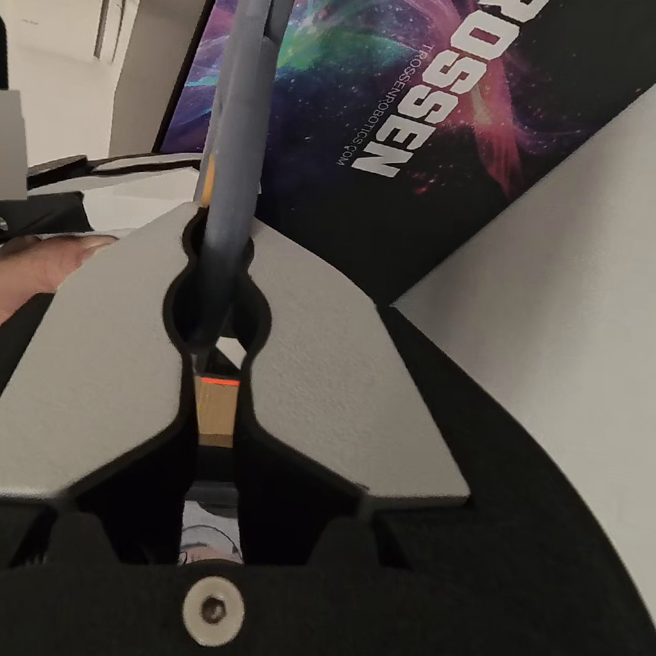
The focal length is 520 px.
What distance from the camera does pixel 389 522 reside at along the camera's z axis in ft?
0.221

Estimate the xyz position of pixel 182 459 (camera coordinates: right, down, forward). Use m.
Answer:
(-0.021, 0.017, 0.071)

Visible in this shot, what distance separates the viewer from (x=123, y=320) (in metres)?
0.083

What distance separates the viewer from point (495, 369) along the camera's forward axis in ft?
1.114

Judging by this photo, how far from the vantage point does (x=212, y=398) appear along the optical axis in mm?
314

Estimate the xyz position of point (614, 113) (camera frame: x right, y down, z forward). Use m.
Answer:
(0.141, -0.113, 0.286)

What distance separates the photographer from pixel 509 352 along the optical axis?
333mm

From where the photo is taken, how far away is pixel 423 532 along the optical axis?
0.221ft

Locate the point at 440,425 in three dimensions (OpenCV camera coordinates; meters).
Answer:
(0.014, 0.013, 0.080)

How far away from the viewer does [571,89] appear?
265 millimetres

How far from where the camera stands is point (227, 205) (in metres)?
0.107

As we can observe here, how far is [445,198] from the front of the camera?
1.050 feet
